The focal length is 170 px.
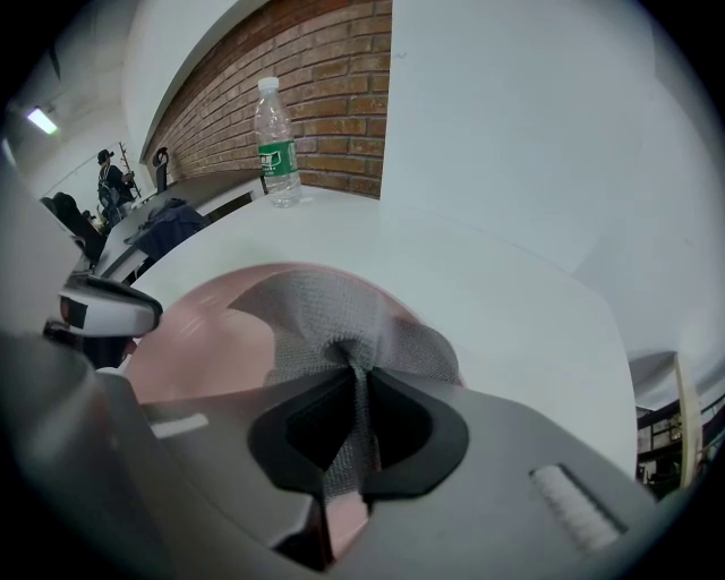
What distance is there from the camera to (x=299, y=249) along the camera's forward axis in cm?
21.1

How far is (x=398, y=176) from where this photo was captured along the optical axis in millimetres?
278

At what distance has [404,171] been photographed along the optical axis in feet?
0.877

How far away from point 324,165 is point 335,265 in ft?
1.705

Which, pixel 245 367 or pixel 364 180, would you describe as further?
pixel 364 180

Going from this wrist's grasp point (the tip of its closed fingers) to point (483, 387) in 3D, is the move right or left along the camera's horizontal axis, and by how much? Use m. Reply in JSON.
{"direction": "right", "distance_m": 0.102}

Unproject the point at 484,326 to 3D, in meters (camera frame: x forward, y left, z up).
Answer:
(0.141, -0.118, -0.042)

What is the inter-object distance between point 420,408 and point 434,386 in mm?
18

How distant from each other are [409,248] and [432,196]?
0.139 metres

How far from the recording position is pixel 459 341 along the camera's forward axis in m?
0.132

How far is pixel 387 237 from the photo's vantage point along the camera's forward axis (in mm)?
234

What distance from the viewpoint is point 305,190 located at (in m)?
0.357

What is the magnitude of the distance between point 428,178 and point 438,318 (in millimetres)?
244

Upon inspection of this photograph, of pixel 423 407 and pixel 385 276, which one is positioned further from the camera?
pixel 385 276

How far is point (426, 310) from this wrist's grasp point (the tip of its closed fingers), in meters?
0.087

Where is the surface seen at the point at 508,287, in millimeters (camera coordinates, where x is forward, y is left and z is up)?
(176, -183, -5)

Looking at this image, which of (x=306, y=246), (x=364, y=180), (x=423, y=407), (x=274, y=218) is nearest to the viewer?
(x=423, y=407)

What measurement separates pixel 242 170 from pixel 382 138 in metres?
0.775

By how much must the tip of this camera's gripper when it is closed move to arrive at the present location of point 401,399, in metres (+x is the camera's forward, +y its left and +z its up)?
(-0.034, -0.026, -0.003)

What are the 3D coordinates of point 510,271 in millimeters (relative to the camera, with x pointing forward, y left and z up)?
(197, -210, 17)

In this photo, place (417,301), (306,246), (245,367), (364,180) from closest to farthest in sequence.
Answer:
(245,367)
(417,301)
(306,246)
(364,180)

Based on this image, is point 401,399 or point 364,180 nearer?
point 401,399

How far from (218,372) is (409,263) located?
21.9 centimetres

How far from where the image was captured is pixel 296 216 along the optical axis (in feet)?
0.896

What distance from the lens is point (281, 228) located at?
249mm

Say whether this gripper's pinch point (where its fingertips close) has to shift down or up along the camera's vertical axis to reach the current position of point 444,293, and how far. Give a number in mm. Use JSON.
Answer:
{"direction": "up", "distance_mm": 42}

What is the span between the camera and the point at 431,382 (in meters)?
0.081
